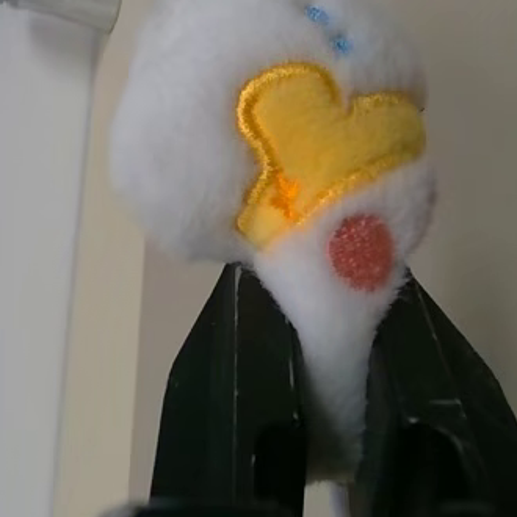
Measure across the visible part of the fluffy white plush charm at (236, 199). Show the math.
Physical size ≈ 3.8 cm
Edge pixels: (111, 162), (410, 250)
Size in pixels = √((410 − 111)² + (250 − 162)²) = 312 px
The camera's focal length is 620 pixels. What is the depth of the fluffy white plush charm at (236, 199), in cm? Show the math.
Distance from the camera = focal length × physical size ÷ size in pixels = 620 × 3.8 ÷ 312 = 7.6 cm
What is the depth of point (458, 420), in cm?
6.1
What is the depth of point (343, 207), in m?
0.070
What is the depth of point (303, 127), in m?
0.072
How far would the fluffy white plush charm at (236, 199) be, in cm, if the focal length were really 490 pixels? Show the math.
Distance from the camera = focal length × physical size ÷ size in pixels = 490 × 3.8 ÷ 312 = 6.0 cm
